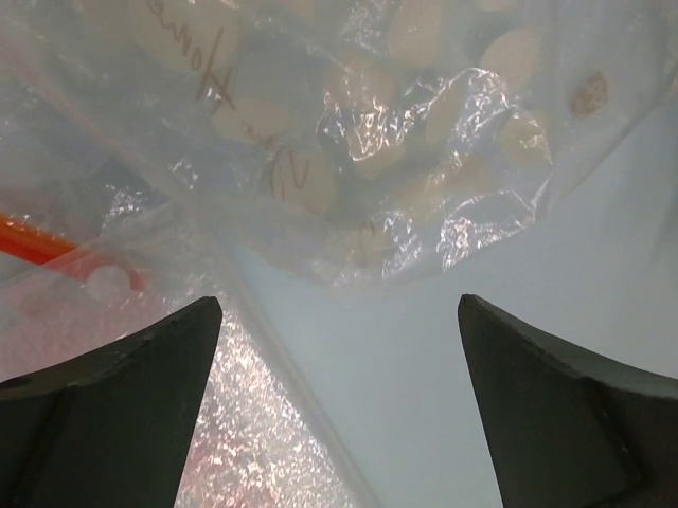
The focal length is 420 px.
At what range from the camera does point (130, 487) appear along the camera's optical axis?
0.09 metres

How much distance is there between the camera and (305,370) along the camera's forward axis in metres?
0.21

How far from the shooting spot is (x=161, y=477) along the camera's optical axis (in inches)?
3.93

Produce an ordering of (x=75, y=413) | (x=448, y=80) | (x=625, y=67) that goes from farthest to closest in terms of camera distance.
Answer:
(x=625, y=67) > (x=448, y=80) > (x=75, y=413)

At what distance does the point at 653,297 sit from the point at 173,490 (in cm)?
30.2

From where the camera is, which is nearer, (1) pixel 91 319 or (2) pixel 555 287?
(1) pixel 91 319

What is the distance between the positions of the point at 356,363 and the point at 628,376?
0.507ft

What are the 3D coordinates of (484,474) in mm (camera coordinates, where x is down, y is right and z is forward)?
(157, 98, 277)

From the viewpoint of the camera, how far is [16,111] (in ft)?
0.46

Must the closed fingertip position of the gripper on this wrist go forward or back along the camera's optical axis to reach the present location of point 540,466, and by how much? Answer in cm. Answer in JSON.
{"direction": "back", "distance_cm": 6.1}

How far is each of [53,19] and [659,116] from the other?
288mm

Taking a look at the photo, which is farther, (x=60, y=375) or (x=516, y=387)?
(x=516, y=387)

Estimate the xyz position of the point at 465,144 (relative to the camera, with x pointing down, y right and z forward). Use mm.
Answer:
(-51, 59, 196)

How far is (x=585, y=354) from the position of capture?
0.295ft

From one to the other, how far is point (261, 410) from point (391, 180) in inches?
5.21

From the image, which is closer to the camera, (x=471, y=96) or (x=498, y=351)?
(x=498, y=351)

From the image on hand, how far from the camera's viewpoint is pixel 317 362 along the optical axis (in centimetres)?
21.1

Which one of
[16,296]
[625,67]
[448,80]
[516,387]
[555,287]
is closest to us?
[516,387]

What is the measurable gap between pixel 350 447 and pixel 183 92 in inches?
8.02

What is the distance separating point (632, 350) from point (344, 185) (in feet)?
0.80

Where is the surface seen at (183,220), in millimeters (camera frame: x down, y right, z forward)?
(-12, -67, 170)

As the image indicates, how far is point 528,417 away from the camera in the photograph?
0.10 metres

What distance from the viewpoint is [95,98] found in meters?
0.15

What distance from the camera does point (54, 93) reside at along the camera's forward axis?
0.14 meters

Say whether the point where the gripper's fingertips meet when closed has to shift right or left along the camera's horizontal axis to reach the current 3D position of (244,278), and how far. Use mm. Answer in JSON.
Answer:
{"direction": "left", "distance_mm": 43}

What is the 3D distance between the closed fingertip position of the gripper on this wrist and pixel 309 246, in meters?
0.05

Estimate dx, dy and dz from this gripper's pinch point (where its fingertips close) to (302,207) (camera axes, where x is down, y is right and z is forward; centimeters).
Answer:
(-3.7, -1.6, 3.4)
